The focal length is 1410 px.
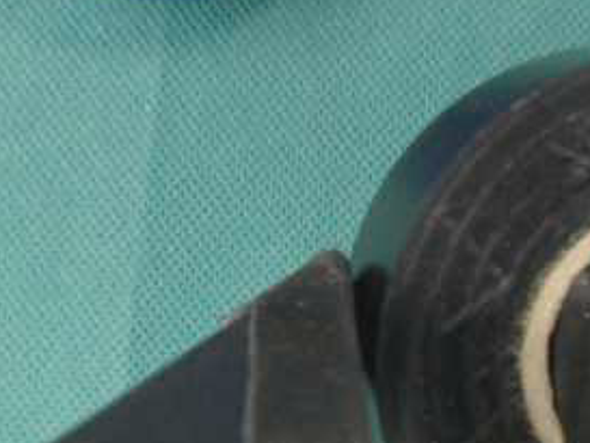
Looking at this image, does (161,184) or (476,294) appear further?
(161,184)

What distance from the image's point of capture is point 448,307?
0.497 feet

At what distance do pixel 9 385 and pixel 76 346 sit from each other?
0.012m

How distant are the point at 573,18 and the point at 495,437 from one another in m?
0.102

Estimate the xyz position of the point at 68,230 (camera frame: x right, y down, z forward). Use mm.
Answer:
(-36, 1, 221)

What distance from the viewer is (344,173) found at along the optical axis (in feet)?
0.747

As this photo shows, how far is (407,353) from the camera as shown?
0.151 metres

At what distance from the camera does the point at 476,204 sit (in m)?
0.150

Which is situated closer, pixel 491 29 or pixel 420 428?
pixel 420 428

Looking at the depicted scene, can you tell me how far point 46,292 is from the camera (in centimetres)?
21.9

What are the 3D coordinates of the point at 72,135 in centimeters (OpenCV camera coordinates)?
(-3.5, -1.4, 22.2)

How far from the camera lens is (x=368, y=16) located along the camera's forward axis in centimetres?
23.1

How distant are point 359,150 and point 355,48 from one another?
17 millimetres

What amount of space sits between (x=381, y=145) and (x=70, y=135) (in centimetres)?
5.0

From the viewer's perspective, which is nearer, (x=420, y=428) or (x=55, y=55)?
(x=420, y=428)

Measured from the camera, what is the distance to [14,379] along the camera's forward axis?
0.713 ft

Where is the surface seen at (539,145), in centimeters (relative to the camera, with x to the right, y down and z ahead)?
(2.6, -0.8, 15.0)

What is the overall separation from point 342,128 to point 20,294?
5.8 centimetres

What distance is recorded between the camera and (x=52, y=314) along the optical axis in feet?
0.720

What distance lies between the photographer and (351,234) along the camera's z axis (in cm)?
22.7
